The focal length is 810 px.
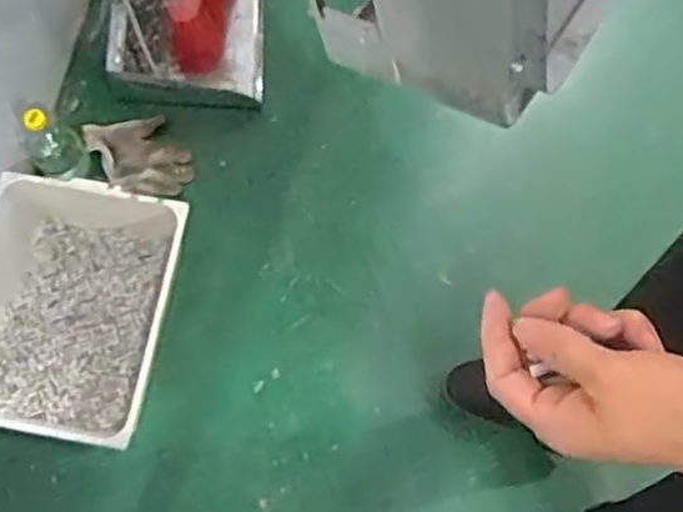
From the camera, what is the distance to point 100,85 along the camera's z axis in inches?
51.59

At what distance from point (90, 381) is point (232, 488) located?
0.856ft

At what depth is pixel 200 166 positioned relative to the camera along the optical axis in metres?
1.302

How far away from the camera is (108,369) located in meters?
1.187

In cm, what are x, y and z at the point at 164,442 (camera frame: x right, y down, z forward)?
(-25.7, 27.1, 116.5)

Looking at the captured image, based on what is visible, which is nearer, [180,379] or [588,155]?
[180,379]

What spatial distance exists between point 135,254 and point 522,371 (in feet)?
3.119

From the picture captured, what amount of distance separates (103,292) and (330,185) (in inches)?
15.40

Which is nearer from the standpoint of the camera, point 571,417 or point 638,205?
point 571,417

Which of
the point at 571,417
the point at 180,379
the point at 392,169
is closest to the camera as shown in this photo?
the point at 571,417

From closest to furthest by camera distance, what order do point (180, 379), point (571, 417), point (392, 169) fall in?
point (571, 417)
point (180, 379)
point (392, 169)

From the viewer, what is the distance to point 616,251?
1.344 metres

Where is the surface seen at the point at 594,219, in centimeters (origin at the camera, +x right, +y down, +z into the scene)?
(42.3, -6.1, 135.3)

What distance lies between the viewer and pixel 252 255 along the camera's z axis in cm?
126.6

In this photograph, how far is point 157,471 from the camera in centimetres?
116.2

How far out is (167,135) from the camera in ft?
4.310

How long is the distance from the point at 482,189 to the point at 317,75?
33.0 centimetres

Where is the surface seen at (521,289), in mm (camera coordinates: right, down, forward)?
(291, 54, 1311)

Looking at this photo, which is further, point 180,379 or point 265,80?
point 265,80

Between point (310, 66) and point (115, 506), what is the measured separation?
74.5cm

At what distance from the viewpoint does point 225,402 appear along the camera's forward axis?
1.184 meters

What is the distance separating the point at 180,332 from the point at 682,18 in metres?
1.016

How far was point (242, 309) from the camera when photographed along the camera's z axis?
123.6 centimetres
